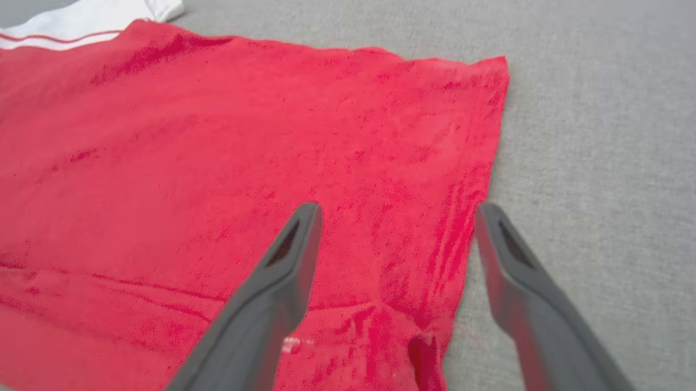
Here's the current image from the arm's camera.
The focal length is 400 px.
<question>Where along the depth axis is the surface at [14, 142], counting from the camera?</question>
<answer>11.5 in</answer>
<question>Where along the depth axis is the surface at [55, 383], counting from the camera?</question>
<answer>7.9 in</answer>
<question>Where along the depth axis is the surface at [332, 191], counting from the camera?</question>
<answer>8.5 in</answer>
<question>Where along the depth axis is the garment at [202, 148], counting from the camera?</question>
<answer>9.9 in</answer>
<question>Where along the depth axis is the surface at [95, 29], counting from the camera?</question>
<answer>14.4 in</answer>
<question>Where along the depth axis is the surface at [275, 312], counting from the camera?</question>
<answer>3.1 in</answer>
